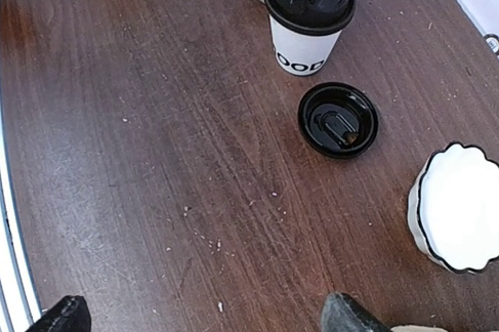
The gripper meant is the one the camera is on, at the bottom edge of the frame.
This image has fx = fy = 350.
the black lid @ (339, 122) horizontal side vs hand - right
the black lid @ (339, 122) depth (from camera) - 36.2cm
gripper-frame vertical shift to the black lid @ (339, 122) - 4.8cm down
